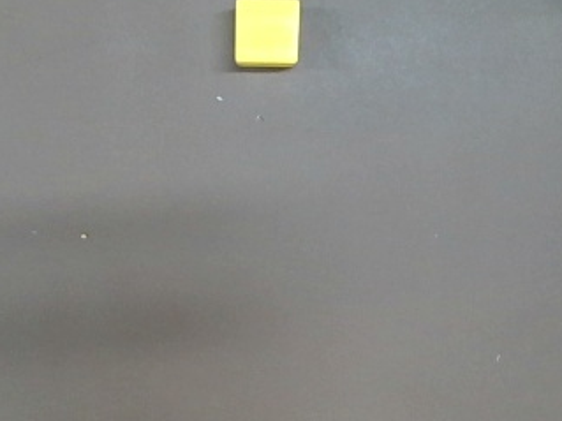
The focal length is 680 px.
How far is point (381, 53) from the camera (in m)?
0.578
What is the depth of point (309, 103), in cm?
58.8
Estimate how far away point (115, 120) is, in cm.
59.6
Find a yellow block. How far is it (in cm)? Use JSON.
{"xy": [265, 18], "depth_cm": 52.8}
